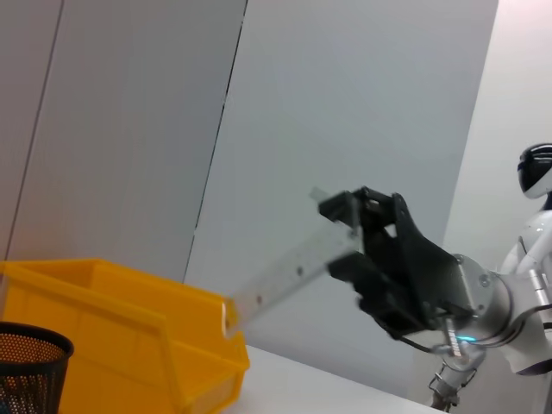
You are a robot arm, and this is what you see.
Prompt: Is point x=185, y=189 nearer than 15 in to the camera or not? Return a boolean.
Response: False

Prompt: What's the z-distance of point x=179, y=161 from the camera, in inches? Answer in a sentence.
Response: Relative to the camera, point x=179, y=161 sits at a depth of 31.8 in.

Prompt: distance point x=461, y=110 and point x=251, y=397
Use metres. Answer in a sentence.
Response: Between point x=461, y=110 and point x=251, y=397, the distance is 0.525 m.

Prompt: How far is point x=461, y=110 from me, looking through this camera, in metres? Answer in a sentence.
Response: The z-distance from the camera to point x=461, y=110 is 0.814 m.

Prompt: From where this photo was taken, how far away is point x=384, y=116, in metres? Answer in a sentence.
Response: Point x=384, y=116 lies at roughly 0.842 m from the camera.

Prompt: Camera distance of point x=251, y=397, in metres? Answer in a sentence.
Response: From the viewpoint of this photo, point x=251, y=397 is 0.636 m away.

